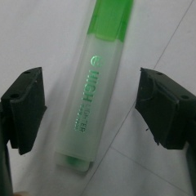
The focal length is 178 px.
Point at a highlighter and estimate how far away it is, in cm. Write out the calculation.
Pixel: (91, 90)
Edges: (74, 77), (112, 87)
Size in pixels = sqrt((112 - 74)^2 + (87 - 77)^2) = 39 px
Physical size ≈ 2.4 cm
Distance = focal length * physical size / size in pixels = 178 * 2.4 / 39 = 11.0 cm
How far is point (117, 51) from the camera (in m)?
0.110
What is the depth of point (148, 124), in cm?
9.5
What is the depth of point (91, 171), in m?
0.112
